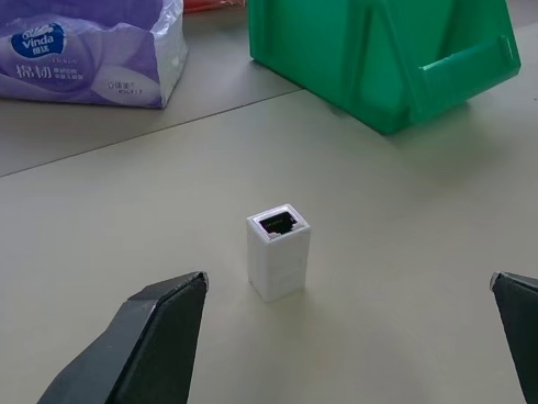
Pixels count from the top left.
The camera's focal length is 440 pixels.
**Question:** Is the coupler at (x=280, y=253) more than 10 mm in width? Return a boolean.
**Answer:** True

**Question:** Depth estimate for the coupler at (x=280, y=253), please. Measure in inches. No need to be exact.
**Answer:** The camera is 7 in from the coupler at (x=280, y=253).

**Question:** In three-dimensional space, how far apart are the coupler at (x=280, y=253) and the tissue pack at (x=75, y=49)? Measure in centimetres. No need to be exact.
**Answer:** Looks like 19 cm.

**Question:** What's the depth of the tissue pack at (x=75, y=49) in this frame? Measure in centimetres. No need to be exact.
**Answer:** 24 cm from the camera.

